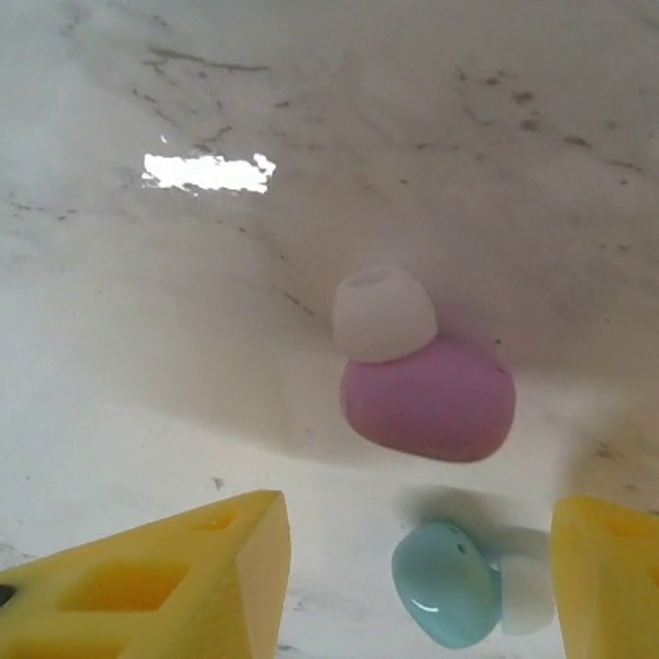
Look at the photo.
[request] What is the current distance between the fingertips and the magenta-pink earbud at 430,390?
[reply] 1.2 inches.
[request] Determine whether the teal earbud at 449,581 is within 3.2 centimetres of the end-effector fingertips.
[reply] Yes.
